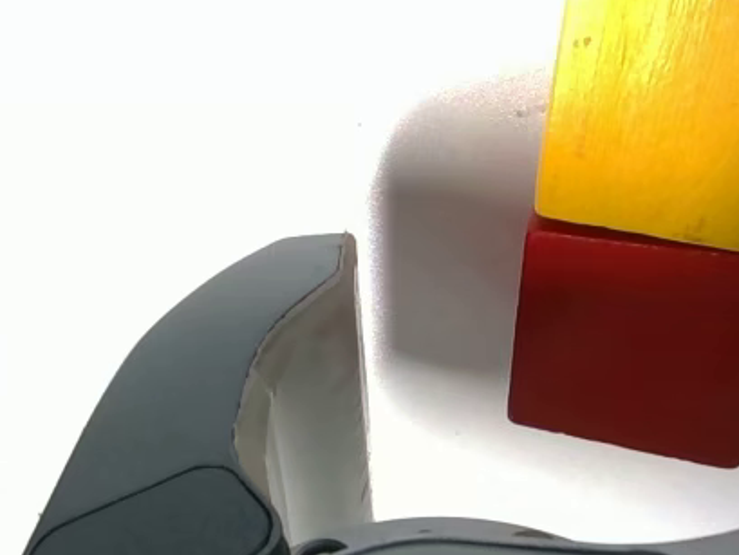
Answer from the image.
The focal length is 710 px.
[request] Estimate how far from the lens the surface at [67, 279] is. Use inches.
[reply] 8.4 inches
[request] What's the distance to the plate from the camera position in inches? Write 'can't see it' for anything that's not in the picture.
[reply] can't see it
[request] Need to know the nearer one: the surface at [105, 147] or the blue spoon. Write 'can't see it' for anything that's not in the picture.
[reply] can't see it
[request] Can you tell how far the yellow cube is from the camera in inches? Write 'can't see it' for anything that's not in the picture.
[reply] 3.6 inches
